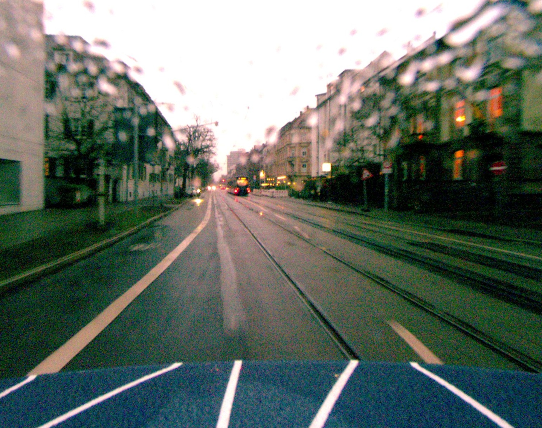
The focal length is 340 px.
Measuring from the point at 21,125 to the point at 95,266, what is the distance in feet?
41.8

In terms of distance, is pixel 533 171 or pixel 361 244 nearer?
pixel 361 244

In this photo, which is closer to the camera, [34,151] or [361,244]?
[361,244]

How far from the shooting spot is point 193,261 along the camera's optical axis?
7.72 m

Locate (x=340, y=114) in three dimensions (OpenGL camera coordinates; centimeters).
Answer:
(978, 1457, -5008)

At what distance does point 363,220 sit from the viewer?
1919 cm

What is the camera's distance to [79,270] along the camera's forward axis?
7.18 metres

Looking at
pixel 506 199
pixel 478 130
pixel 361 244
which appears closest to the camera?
pixel 361 244

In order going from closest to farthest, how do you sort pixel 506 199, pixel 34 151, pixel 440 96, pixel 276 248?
pixel 276 248 → pixel 34 151 → pixel 506 199 → pixel 440 96

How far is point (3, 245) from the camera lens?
870 cm

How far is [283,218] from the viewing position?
717 inches

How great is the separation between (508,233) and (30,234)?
16.9 meters

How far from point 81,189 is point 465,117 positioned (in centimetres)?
2702

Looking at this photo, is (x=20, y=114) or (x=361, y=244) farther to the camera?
(x=20, y=114)

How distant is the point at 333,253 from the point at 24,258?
7.24m

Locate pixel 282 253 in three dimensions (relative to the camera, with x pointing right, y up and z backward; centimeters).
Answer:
(21, -97, -876)

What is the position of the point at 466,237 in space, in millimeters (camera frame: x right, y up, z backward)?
(7313, -835, -13935)

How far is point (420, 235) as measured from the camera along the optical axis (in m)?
13.0

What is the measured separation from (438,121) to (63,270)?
96.0 feet

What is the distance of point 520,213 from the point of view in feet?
70.2

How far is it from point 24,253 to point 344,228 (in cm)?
1089

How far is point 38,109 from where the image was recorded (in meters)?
16.9

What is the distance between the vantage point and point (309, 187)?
4367cm
